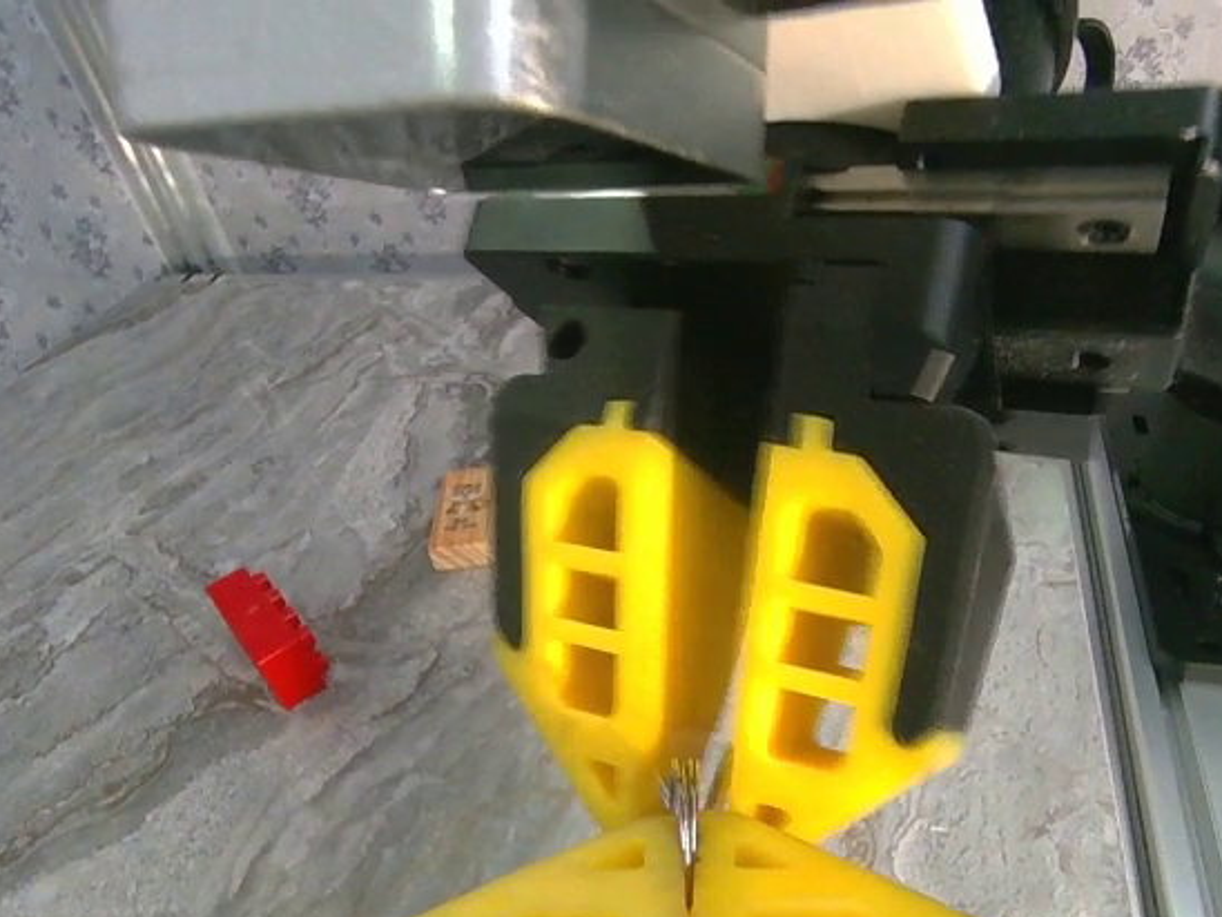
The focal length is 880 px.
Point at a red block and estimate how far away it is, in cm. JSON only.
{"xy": [266, 625], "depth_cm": 36.2}
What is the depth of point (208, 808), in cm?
33.5
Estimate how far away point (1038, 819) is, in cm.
29.6
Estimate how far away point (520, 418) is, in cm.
12.1
